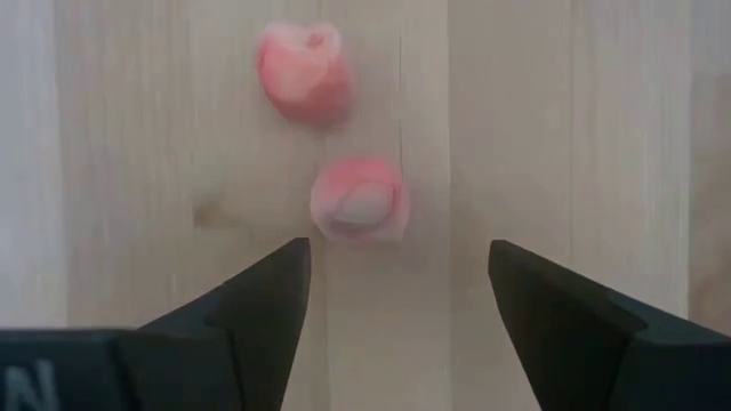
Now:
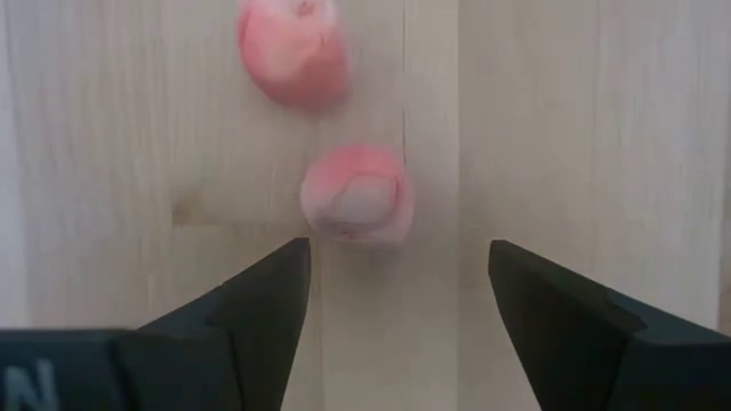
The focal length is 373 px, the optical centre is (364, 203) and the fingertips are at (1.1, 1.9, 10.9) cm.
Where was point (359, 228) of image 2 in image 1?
[360, 230]
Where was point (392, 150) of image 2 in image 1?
[390, 159]
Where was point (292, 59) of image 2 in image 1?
[304, 84]
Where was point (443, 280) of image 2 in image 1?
[438, 277]
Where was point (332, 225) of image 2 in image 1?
[337, 227]
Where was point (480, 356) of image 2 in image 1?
[474, 352]
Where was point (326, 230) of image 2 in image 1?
[331, 231]
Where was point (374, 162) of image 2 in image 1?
[374, 171]
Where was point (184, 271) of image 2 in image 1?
[203, 271]
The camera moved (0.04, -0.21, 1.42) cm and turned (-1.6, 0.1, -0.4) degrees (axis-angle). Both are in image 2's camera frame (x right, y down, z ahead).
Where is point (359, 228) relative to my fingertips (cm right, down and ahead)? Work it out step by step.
Match in image 1: (360, 230)
Lens distortion: small
Without the rotation = (360, 230) rotated by (1.6, -0.1, 0.4) degrees = (359, 220)
Disparity in y = 220 - 228 = -8 px, too small to triangulate
Estimated depth ≈ 9.8 cm
Right of the camera = (x - centre x) · depth / focal length = (359 - 364) · 9.8 / 373 = -0.1 cm
Down from the camera = (y - centre y) · depth / focal length = (228 - 203) · 9.8 / 373 = 0.7 cm
Offset = (right, down, depth) - fingertips = (-0.1, 0.7, 9.8) - (1.1, 1.9, 10.9) = (-1.2, -1.2, -1.1) cm
Between the fingers? maybe
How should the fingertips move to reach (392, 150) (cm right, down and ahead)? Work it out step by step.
Match in image 1: (390, 159)
Lens distortion: small
Without the rotation = (390, 159) rotated by (1.6, -0.1, 0.4) degrees = (390, 149)
Disparity in x = 390 - 392 = -2 px, too small to triangulate
Estimated depth ≈ 12.1 cm
Right of the camera = (x - centre x) · depth / focal length = (392 - 364) · 12.1 / 373 = 0.9 cm
Down from the camera = (y - centre y) · depth / focal length = (150 - 203) · 12.1 / 373 = -1.7 cm
Offset = (right, down, depth) - fingertips = (0.9, -1.7, 12.1) - (1.1, 1.9, 10.9) = (-0.2, -3.6, 1.2) cm
Between the fingers? no
